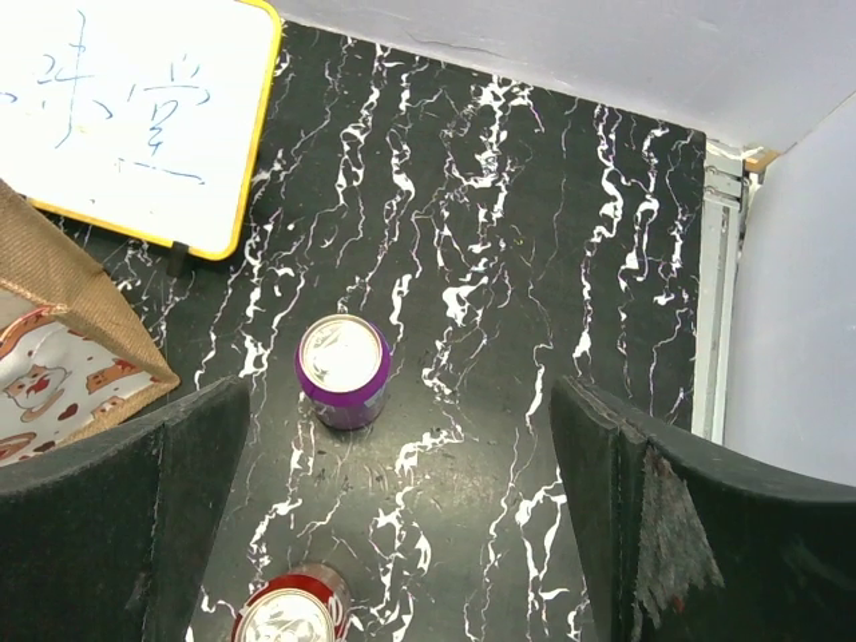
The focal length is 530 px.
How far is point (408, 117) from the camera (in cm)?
56.4
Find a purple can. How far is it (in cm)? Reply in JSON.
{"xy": [343, 360], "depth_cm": 34.5}
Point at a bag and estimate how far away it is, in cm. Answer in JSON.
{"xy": [82, 364], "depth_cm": 35.5}
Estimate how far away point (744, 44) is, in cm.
51.2
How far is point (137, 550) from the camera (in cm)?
8.8
